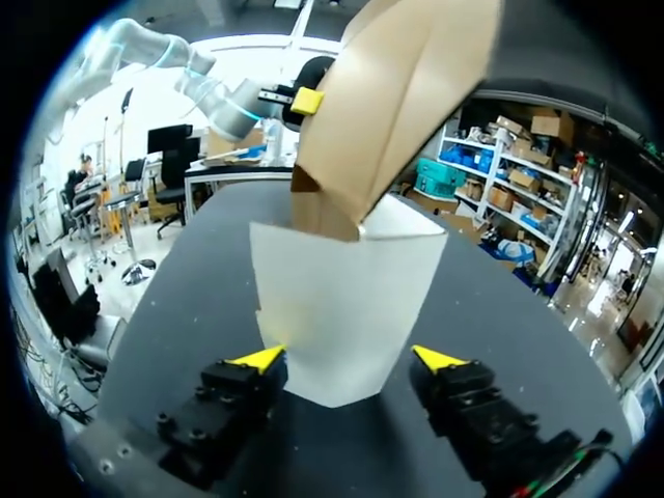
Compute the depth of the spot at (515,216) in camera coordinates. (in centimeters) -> About 197.9 cm from the camera.
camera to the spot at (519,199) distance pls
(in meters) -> Its depth is about 1.946 m.
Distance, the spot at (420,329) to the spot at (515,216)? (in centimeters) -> Roughly 269.2 cm.
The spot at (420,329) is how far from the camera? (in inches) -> The spot at (420,329) sits about 8.9 in away.
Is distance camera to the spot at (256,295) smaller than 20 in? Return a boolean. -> True
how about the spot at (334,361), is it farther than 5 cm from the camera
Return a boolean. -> True
